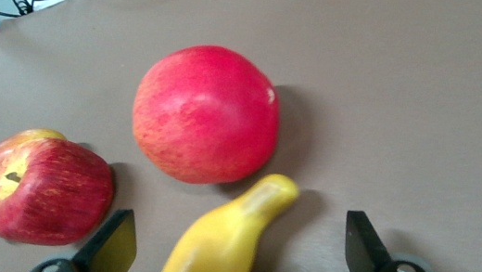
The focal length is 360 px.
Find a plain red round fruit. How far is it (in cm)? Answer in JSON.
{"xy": [206, 108], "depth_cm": 16.3}
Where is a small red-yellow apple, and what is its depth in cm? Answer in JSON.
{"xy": [51, 191], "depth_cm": 21.7}
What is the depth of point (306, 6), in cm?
25.2
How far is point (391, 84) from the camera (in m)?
0.19
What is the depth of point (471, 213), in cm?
14.2
